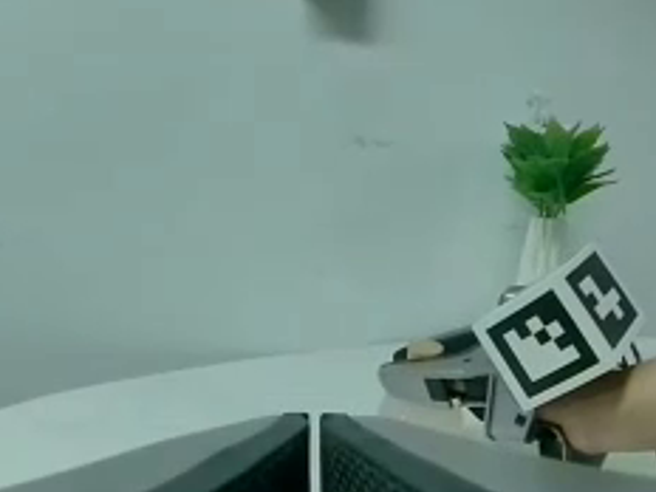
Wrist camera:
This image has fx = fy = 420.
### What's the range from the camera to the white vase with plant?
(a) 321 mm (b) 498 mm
b

